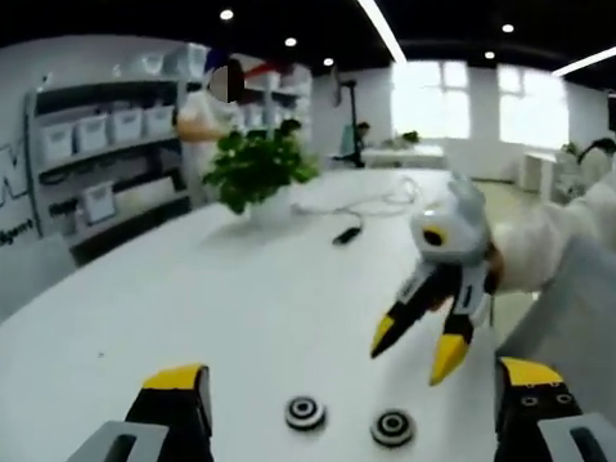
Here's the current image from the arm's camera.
(1) how far apart point <484, 73> and point <145, 300>
(Unit: m)
Solution: 5.734 metres.
(2) Guess how far point <434, 225> is from the lens. (Unit: m)
Solution: 0.243 metres.
(3) If I'm looking through this camera, how far away is point <145, 300>? (Unit: m)
Solution: 0.518 metres.
